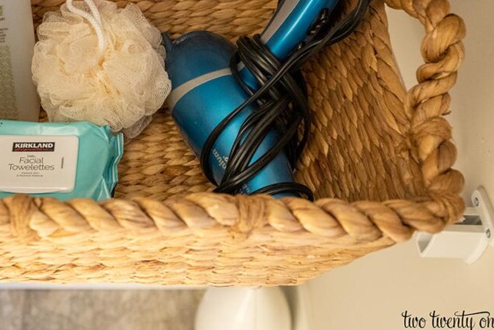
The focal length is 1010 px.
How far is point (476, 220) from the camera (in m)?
0.804
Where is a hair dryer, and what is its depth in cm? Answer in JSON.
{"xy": [282, 36], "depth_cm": 86.0}
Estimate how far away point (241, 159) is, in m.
0.854
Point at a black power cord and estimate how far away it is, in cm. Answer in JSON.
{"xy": [289, 82], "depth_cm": 86.8}
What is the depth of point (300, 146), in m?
0.913
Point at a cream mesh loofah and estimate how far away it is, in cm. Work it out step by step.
Pixel: (100, 65)
Opposite edges: (41, 23), (158, 109)
Size in pixels = √((158 − 41)² + (109 − 23)²) = 145 px
Physical size ≈ 12.9 cm
Distance = focal length × physical size ÷ size in pixels = 1010 × 12.9 ÷ 145 = 89.9 cm
